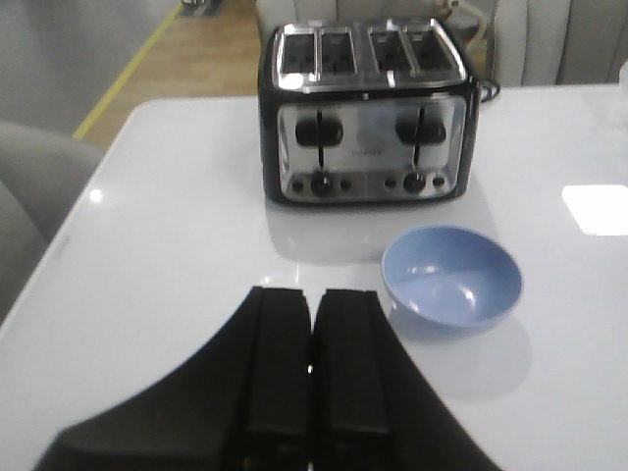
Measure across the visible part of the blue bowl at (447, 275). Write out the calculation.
True size ≈ 13.1 cm
Opposite edges: (384, 253), (517, 298)
Size in the image = √((517 - 384)² + (298 - 253)²) = 140 px
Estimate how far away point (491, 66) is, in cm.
120.7
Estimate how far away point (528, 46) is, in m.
1.249
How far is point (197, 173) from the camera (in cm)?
71.1
